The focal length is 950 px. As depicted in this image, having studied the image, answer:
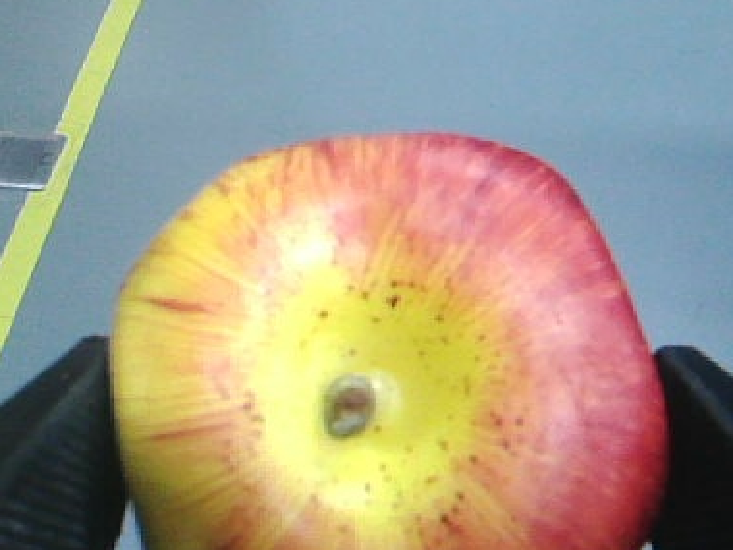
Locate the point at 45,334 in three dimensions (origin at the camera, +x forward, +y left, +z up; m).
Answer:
(1.344, 0.440, -0.080)

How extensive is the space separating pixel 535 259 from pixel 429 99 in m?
1.494

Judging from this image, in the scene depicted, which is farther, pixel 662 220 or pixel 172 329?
pixel 662 220

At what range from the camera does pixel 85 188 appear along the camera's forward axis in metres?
1.491

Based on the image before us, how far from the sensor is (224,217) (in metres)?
0.110

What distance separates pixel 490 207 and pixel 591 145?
144.3 centimetres

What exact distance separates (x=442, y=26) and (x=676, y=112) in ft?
1.436

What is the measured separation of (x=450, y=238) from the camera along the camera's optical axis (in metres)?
0.106

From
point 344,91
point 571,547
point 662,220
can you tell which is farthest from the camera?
point 344,91

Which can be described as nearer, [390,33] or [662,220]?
[662,220]

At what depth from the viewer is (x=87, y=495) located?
0.367 feet

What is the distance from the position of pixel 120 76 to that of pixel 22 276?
1.388 feet

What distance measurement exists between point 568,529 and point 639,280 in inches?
51.22

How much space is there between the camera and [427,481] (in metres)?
0.102

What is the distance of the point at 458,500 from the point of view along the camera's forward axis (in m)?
0.101

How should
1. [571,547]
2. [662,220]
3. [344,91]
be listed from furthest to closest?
[344,91], [662,220], [571,547]

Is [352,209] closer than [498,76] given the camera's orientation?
Yes

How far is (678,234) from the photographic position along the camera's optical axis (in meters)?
1.388

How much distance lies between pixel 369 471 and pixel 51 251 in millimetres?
1400

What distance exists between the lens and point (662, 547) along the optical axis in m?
0.115

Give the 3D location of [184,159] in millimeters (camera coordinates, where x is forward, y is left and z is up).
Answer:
(1518, 291, 185)

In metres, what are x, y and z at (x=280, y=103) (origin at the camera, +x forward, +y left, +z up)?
(1.578, 0.144, 0.287)

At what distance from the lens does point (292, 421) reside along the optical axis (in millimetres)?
104
